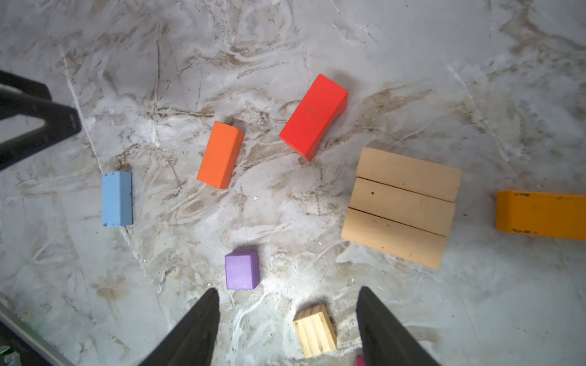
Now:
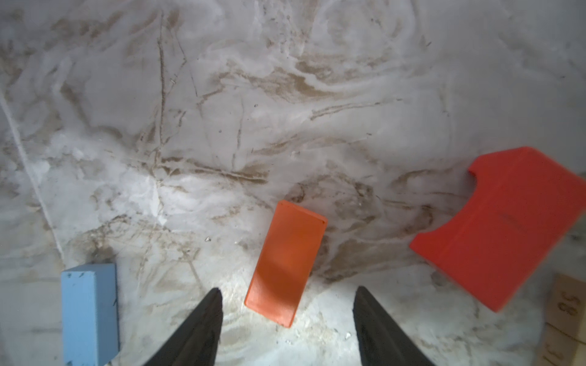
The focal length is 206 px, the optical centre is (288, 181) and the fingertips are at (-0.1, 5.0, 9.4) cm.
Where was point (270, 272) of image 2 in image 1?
[210, 159]
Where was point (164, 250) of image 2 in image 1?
[158, 161]
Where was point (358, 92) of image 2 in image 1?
[262, 60]
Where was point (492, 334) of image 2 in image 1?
[329, 188]
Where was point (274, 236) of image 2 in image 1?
[212, 140]
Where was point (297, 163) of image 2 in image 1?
[230, 103]
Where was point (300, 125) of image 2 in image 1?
[231, 82]
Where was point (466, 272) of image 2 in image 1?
[292, 137]
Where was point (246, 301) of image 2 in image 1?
[197, 176]
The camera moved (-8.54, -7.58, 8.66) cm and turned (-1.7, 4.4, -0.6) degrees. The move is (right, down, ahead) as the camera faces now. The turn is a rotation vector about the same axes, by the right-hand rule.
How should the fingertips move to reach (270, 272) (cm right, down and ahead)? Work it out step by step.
In image 1: (210, 159)
Lens distortion: small
With the camera's turn undone = (210, 159) rotated by (1.7, -4.4, 0.6) degrees = (191, 151)
Disparity in y = 151 - 272 = -121 px
Pixels from centre = 151 - 181 = -30 px
Depth = (focal length * move down - pixels from centre * move ahead) / disparity = (206 * (-7.58) - (-30) * 8.66) / (-121) = (-1561.48 - (-259.8)) / (-121) = -1301.68 / (-121) = 10.8 cm
Right of the camera: about -0.9 cm
Down from the camera: about 4.5 cm
Offset = (right, down, depth) - fingertips = (-0.9, 4.5, 10.8) - (-0.1, 5.0, 9.4) = (-0.8, -0.5, 1.4) cm
If I closed now, would that point be between the fingertips? maybe
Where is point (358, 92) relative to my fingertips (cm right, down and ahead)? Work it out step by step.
In image 1: (262, 60)
Lens distortion: small
With the camera's turn undone = (262, 60) rotated by (1.7, -4.4, 0.6) degrees = (246, 50)
Disparity in x = 246 - 358 = -112 px
Pixels from centre = 246 - 288 = -42 px
Depth = (focal length * move right - pixels from centre * move ahead) / disparity = (206 * (-8.54) - (-42) * 8.66) / (-112) = (-1759.24 - (-363.72)) / (-112) = -1395.52 / (-112) = 12.5 cm
Right of the camera: about 4.2 cm
Down from the camera: about -5.1 cm
Offset = (right, down, depth) - fingertips = (4.2, -5.1, 12.5) - (-0.1, 5.0, 9.4) = (4.3, -10.1, 3.1) cm
If I closed now, would that point be between the fingertips? no
